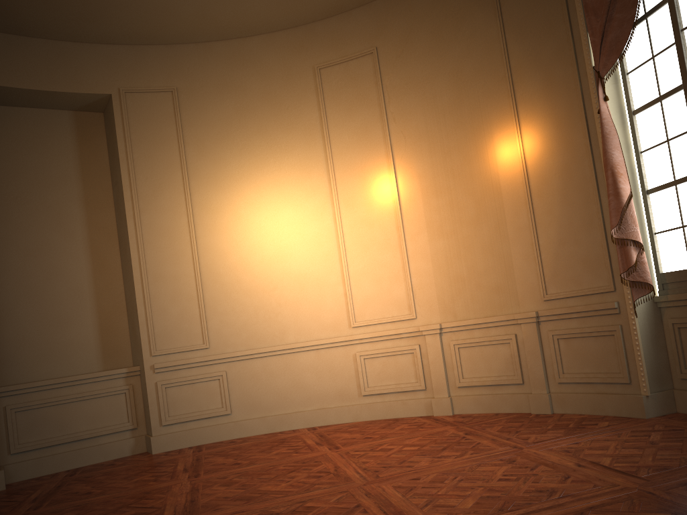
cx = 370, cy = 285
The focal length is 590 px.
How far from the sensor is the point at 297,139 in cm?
638

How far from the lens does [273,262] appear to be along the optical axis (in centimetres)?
634

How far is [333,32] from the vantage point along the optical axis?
6307 mm

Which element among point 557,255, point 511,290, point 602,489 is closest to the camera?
point 602,489

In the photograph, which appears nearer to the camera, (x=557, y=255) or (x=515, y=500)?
(x=515, y=500)

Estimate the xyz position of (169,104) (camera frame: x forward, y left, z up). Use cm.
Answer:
(636, 215, 193)

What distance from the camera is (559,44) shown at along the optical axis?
4.81 m

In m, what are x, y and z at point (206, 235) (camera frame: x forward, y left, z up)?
(6.31, 1.75, 0.52)

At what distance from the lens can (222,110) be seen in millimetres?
6433

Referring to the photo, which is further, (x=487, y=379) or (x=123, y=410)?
(x=123, y=410)

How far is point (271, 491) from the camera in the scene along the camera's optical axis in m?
3.89

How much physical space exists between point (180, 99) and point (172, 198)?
42.6 inches

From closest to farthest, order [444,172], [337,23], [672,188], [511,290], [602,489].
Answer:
1. [602,489]
2. [672,188]
3. [511,290]
4. [444,172]
5. [337,23]

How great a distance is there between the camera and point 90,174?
21.2 ft

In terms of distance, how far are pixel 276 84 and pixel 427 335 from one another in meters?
3.16

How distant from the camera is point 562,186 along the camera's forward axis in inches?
193

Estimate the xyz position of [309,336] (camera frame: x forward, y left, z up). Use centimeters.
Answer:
(627, 65, -55)

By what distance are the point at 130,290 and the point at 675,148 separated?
205 inches

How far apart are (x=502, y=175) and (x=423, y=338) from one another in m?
1.75

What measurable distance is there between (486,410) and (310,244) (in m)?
2.47

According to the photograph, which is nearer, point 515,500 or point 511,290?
point 515,500

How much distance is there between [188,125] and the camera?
20.9 ft

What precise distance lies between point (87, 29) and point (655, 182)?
5439mm
